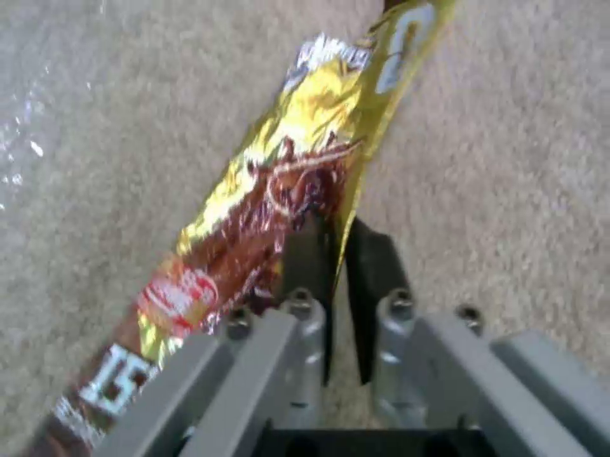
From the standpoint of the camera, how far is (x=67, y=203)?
12.7cm

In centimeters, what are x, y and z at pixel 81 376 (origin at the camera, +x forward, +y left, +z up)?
(11.4, 8.4, -4.1)

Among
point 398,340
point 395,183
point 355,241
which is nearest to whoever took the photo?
point 398,340

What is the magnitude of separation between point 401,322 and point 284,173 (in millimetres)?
69

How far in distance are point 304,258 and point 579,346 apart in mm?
130

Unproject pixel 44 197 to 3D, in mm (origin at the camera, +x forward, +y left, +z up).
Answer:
(126, 108, 10)

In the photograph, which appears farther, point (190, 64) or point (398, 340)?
point (190, 64)

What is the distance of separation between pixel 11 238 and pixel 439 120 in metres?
0.193

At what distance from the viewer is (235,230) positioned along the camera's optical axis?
0.418 ft

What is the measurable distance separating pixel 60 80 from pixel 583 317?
0.824 ft

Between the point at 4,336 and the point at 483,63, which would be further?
the point at 483,63

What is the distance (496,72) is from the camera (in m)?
0.164

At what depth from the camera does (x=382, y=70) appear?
13.2cm

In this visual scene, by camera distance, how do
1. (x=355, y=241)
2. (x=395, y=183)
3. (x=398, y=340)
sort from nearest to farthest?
(x=398, y=340) < (x=355, y=241) < (x=395, y=183)

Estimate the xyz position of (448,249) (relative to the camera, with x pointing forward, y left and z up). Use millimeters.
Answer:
(140, -65, -7)

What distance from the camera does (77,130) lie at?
0.133 meters

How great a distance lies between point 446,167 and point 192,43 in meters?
0.131

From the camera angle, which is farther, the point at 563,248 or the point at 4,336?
the point at 563,248

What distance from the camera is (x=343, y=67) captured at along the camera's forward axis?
5.74 inches

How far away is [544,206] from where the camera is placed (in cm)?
15.0

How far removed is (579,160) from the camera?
15.8cm

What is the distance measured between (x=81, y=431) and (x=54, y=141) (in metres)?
0.090

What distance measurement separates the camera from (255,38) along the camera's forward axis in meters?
0.152
